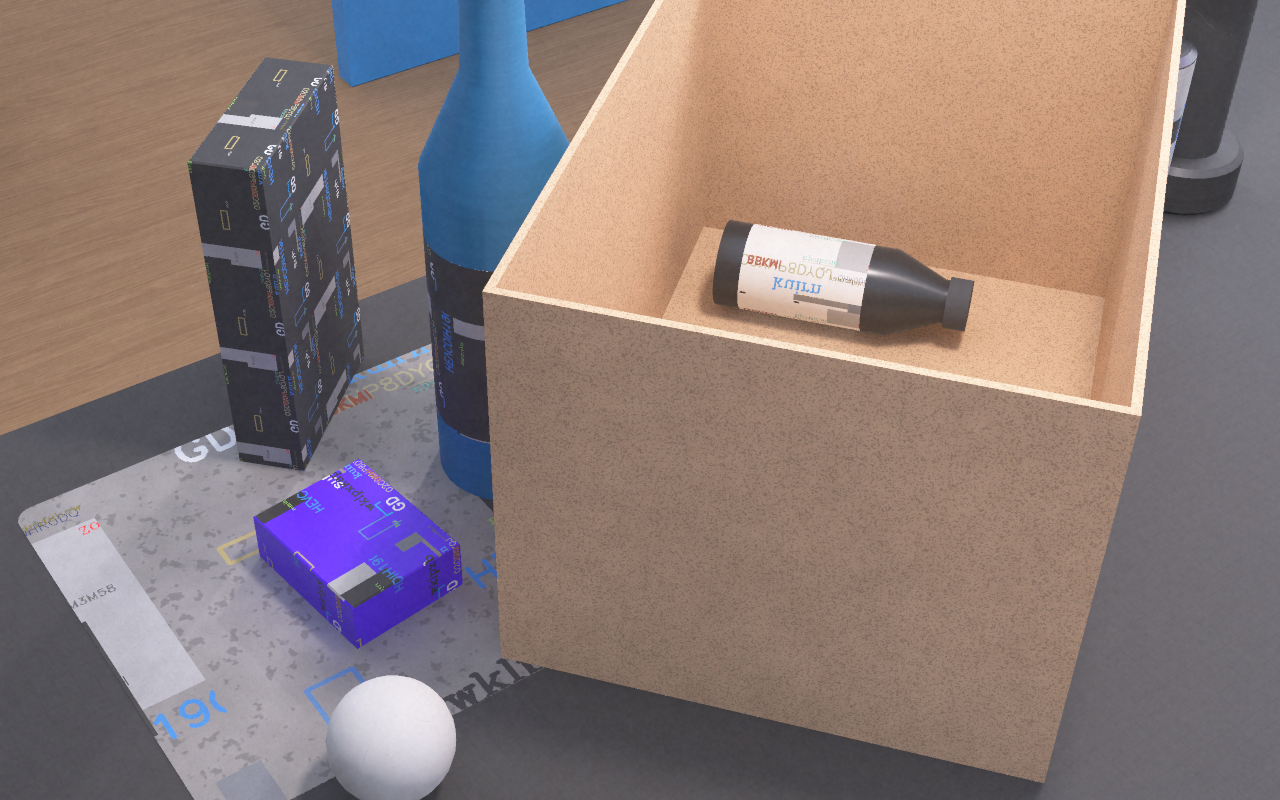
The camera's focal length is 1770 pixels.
- How far would I have to move to get from the ball located at [391, 739] to the box located at [280, 259] in a straight line?
a: 550 mm
b: 1194 mm
c: 2590 mm
d: 253 mm
- d
- Distance between pixel [374, 532] and pixel [827, 253] please
a: 542 mm
b: 318 mm
- b
- the ball located at [391, 739] further than 2000 mm from cam
a: Yes
b: No
- b
- depth of the box located at [280, 259]
a: 1593 mm
b: 869 mm
- b
- In terms of distance from the camera, does pixel [374, 532] exceed pixel [994, 356]?
a: Yes
b: No
- b
- By how much does the camera's distance to the bottle located at [834, 281] exceed its distance to pixel [1154, 264]?
a: 397 mm
b: 283 mm
c: 202 mm
- b
- Work out whether pixel [509, 545] or pixel [1059, 181] is the more distant one.
a: pixel [1059, 181]
b: pixel [509, 545]
- a
